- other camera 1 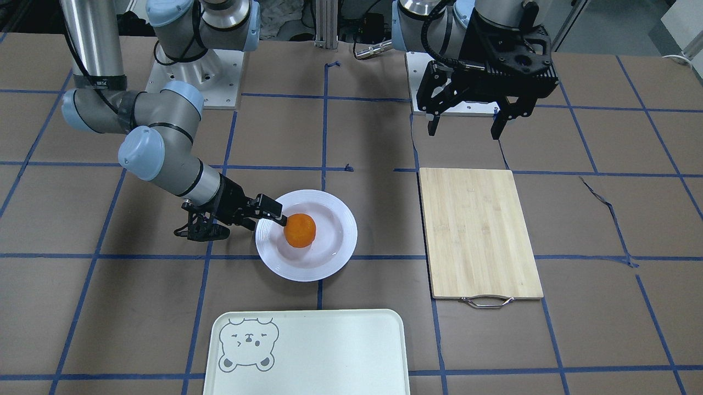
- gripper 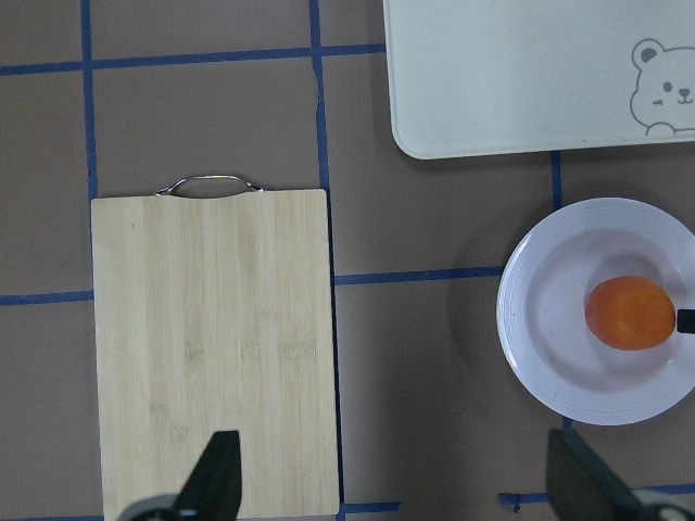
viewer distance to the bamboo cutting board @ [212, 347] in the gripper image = 52 cm.
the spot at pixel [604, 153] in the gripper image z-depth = 52 cm.
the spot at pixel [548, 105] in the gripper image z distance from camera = 52 cm.
